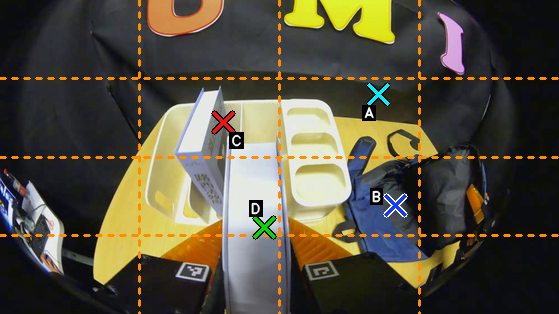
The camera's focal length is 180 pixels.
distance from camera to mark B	374 mm
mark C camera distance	282 mm
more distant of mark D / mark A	mark A
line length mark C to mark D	226 mm
